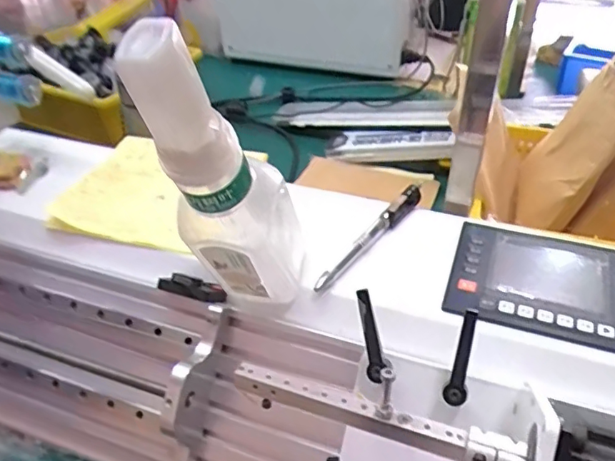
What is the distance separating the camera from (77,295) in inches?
18.31

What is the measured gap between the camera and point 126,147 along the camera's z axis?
2.067 feet

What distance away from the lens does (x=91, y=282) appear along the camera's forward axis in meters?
0.476

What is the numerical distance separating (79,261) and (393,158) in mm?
534

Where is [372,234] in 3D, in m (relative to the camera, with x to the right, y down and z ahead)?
(0.050, 0.003, 0.423)

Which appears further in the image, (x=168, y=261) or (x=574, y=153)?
(x=574, y=153)

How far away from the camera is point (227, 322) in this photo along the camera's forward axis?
0.391m

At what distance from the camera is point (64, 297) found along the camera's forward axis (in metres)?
0.464

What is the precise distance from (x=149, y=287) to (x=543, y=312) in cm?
29.1

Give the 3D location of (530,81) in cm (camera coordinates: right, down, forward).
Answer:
(50.0, -33.4, 124.4)

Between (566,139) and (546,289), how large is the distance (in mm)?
228

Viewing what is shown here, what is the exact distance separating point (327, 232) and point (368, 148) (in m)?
0.357

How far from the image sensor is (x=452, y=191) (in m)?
0.448

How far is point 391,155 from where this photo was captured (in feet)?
2.869

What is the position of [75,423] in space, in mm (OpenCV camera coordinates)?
(-192, 160, 460)

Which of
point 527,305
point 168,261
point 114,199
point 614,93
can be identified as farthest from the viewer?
point 114,199

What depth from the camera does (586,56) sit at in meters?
1.133

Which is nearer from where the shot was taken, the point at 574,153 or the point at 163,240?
the point at 163,240

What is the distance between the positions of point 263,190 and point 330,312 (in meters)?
0.135

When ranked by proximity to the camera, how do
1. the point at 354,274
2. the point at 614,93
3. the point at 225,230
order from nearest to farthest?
the point at 225,230 → the point at 354,274 → the point at 614,93

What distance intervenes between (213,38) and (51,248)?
36.52 inches

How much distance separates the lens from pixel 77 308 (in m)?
0.455

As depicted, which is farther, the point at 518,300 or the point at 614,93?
the point at 614,93
